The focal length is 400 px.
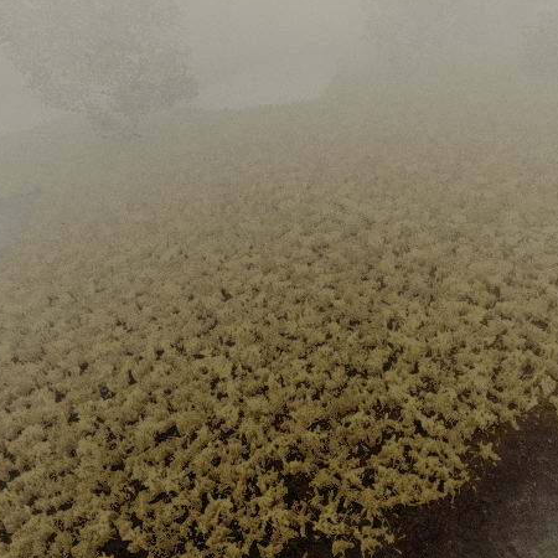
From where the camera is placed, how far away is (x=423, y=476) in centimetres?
863

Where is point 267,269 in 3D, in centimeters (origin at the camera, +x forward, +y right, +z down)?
(1558, -39, -40)

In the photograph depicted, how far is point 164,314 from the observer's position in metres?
14.9

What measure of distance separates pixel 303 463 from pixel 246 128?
1144 inches

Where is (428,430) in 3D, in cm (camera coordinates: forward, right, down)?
(923, 357, 358)

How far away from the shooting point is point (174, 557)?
8.59m

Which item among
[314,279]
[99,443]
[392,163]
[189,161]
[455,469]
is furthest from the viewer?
[189,161]

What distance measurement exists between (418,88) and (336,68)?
2096cm

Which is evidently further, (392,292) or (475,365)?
(392,292)

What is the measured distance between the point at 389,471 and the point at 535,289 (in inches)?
299

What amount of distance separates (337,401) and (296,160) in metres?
18.1

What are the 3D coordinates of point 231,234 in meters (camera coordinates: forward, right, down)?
(18.83, -2.15, -2.10)

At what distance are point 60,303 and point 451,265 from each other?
15102 millimetres

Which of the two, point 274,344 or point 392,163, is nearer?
point 274,344

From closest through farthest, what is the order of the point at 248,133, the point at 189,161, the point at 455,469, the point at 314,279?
1. the point at 455,469
2. the point at 314,279
3. the point at 189,161
4. the point at 248,133

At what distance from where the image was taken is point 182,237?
19.5m

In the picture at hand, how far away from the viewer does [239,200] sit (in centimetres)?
2163

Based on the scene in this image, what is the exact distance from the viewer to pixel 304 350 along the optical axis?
38.1 ft

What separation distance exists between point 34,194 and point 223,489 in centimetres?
2802

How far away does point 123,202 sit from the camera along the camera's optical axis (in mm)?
24740

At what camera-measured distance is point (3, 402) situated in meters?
12.8

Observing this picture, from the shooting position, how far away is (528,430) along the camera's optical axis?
8866mm

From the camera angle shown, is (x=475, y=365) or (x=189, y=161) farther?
(x=189, y=161)
